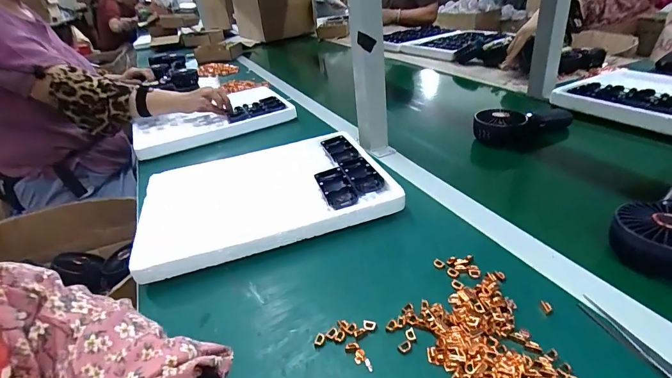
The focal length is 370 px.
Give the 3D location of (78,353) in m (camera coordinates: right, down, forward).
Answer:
(-0.155, 0.099, 0.221)

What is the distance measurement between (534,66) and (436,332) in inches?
31.11

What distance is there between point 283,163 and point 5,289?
19.74 inches

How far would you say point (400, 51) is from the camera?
1.60 metres

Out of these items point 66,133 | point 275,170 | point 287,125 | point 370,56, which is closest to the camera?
point 370,56

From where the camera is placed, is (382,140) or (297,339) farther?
(382,140)

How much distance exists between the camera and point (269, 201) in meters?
0.75

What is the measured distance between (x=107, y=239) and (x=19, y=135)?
0.74 m

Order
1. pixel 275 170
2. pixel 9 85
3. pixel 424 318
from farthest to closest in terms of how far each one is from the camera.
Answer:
1. pixel 9 85
2. pixel 275 170
3. pixel 424 318

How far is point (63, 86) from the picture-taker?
101.1 centimetres

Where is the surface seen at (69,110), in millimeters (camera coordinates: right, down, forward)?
(-703, -207, 970)

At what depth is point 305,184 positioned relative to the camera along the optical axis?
2.448ft

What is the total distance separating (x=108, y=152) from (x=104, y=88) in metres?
0.41

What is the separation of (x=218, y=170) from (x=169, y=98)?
0.46 meters

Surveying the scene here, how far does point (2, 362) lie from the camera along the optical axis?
0.709 ft

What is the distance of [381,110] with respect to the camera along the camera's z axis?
69.2 centimetres

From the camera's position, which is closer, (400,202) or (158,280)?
(158,280)

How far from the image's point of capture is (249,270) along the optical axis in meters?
0.45

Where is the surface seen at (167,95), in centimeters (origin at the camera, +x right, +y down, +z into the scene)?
(-46.5, -25.7, 101.4)

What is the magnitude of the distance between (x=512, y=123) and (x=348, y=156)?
31.0 centimetres

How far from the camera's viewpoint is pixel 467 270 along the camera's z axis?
398mm

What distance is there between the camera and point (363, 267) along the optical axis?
0.42 m

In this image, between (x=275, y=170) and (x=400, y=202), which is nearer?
(x=400, y=202)
